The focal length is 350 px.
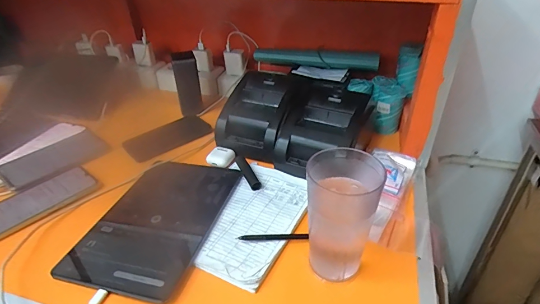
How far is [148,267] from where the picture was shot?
43.1 centimetres

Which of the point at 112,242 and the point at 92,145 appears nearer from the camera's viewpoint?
the point at 112,242

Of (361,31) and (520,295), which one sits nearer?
(361,31)

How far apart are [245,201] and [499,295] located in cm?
85.4

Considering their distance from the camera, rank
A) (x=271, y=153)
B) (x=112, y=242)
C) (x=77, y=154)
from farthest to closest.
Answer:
1. (x=77, y=154)
2. (x=271, y=153)
3. (x=112, y=242)

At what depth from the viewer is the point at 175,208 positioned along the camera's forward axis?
51.9 cm

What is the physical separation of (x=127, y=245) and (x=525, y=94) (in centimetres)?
86.7

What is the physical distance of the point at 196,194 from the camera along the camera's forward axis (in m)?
0.543

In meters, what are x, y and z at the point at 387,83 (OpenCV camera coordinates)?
(0.239, -0.138, 0.707)

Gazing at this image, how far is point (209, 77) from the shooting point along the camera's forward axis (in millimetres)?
867

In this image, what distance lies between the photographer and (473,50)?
0.761 meters

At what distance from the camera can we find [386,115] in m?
0.675

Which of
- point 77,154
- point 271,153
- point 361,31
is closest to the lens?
point 271,153

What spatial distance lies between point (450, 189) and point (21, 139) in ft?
3.361

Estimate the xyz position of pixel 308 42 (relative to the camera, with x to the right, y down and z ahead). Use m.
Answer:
(0.106, -0.300, 0.956)

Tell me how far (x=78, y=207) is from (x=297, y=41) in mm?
685

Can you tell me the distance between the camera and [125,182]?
585 millimetres

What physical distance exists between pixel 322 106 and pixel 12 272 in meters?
0.537

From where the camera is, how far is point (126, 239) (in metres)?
0.476

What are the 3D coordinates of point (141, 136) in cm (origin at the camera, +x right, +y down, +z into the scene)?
(-27.4, -3.3, 74.2)

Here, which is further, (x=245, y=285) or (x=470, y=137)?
(x=470, y=137)

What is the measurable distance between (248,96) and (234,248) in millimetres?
318

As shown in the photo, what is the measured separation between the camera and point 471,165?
2.960ft
